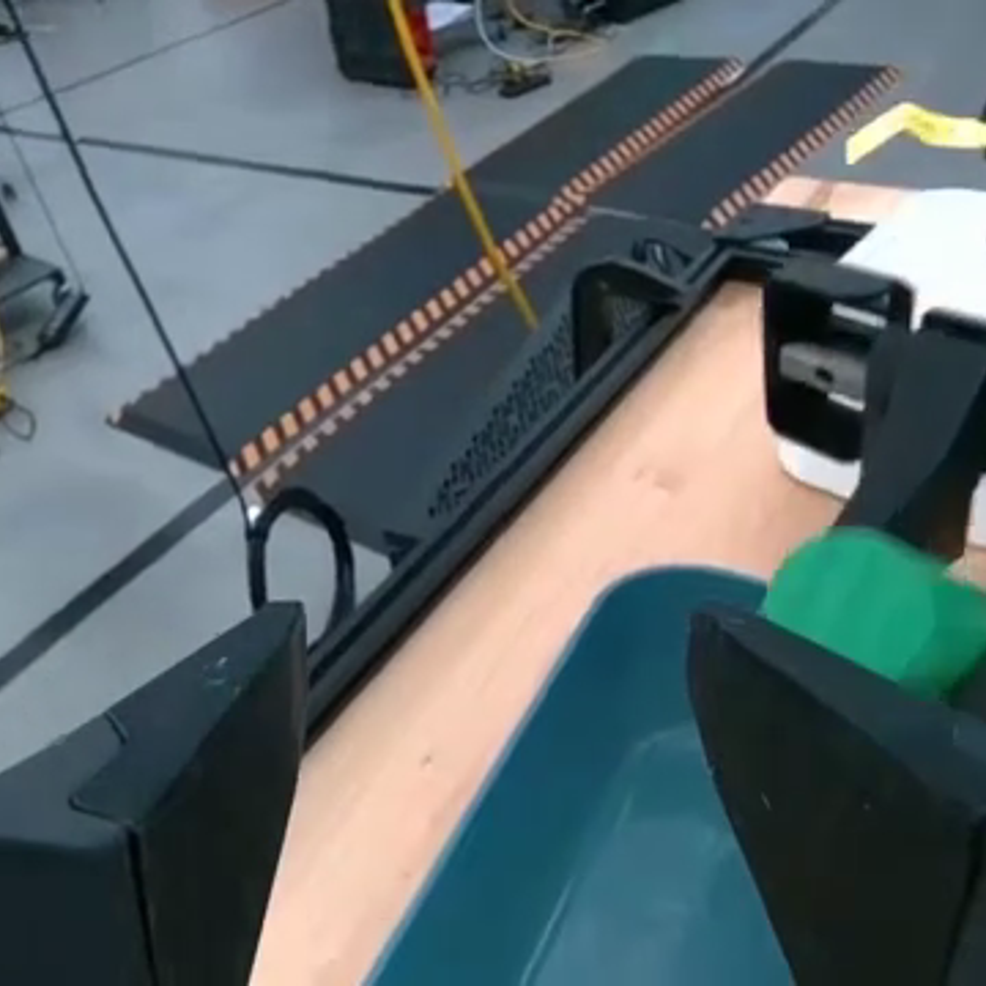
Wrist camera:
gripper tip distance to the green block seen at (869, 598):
8.0 cm
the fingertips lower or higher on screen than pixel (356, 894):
higher
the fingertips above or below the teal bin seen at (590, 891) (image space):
above
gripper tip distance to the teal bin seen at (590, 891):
22.8 cm
